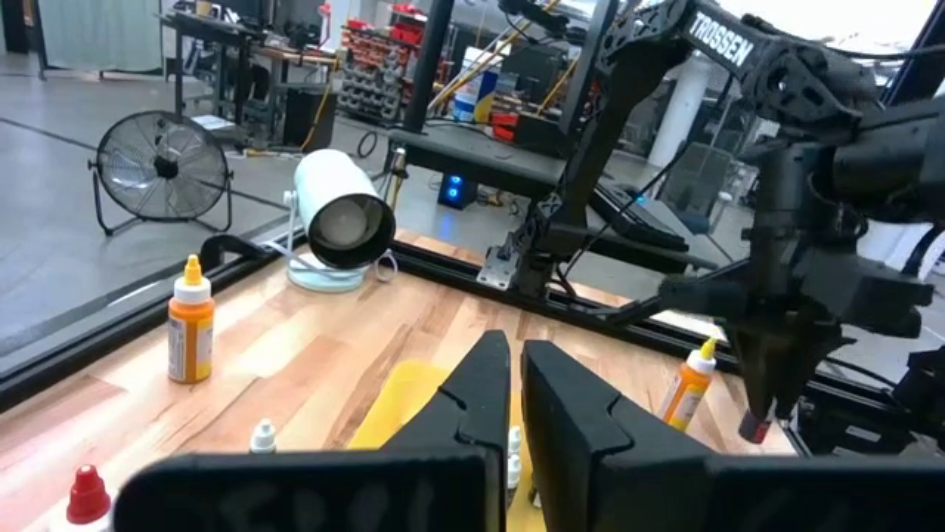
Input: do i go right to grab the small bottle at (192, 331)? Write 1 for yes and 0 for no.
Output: 0
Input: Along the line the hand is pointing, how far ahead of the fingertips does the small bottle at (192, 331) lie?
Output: approximately 27.7 cm
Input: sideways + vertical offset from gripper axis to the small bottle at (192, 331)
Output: left 26.1 cm, down 13.8 cm
